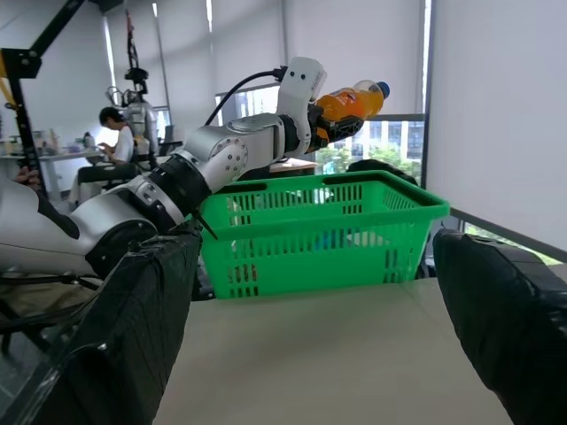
Length of the straight line joining the surface at (261, 189) and the orange bottle at (350, 100) (millimeters)? Return JSON.
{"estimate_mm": 343}
Which is nearer to the camera, would you say: the surface at (441, 120) or the orange bottle at (350, 100)? Return JSON.
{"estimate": "orange bottle at (350, 100)"}
Distance from camera: which is greater, the surface at (543, 130) or the surface at (438, 236)? Return JSON.
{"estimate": "surface at (543, 130)"}
Estimate the camera's range to the surface at (261, 189). (in millimeters) Return JSON.
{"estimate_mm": 755}
